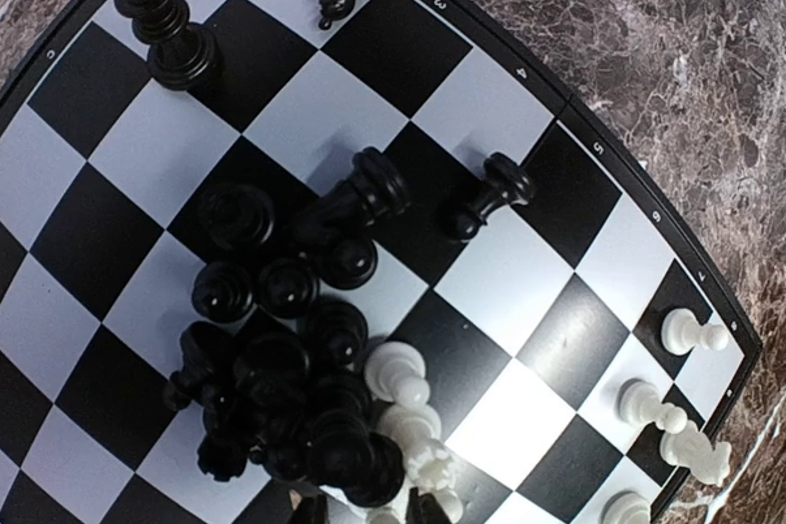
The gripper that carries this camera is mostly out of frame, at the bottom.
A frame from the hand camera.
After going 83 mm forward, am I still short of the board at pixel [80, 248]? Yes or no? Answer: no
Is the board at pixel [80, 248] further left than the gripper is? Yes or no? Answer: yes
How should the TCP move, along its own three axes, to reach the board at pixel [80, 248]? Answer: left by 79 mm; up by 51 mm; forward by 37 mm
